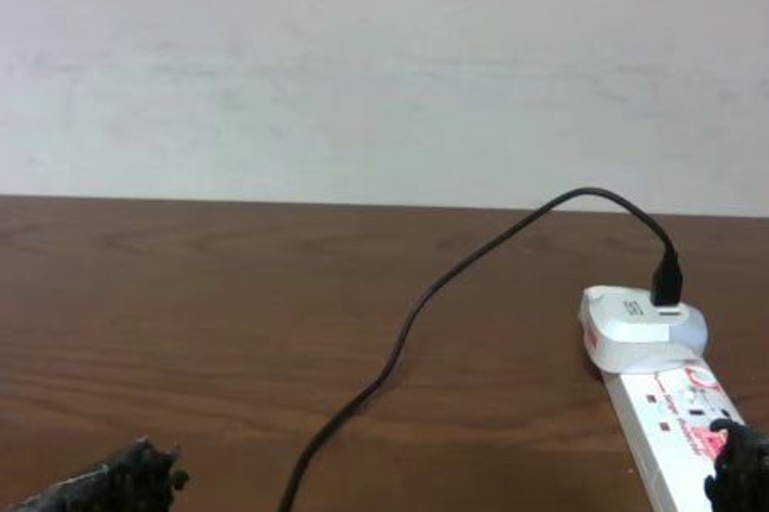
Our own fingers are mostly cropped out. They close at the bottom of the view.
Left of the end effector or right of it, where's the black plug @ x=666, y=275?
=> It's right for the black plug @ x=666, y=275.
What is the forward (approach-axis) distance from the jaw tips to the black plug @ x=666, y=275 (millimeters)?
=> Close to 242 millimeters.
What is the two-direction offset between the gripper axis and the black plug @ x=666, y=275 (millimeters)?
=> The alignment correction needed for the black plug @ x=666, y=275 in the tool frame is 147 millimeters right and 62 millimeters down.
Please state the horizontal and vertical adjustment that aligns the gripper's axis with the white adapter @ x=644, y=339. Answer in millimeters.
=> The gripper should go 132 millimeters right and 96 millimeters down.
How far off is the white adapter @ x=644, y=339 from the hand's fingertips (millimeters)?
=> About 275 millimeters.
